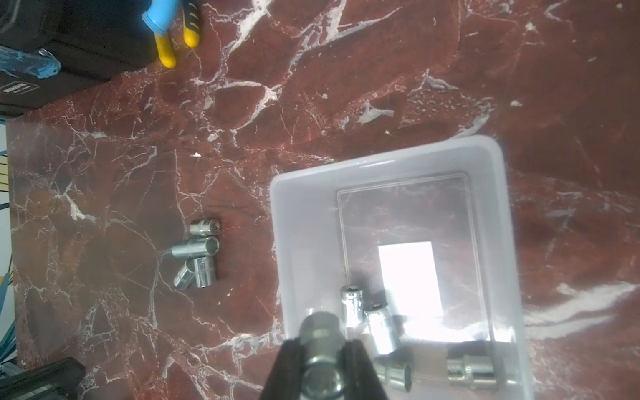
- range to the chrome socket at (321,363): 0.080 m
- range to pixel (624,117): 0.144 m
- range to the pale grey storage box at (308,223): 0.179 m
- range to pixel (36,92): 0.354 m
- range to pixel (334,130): 0.215 m
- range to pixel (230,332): 0.272 m
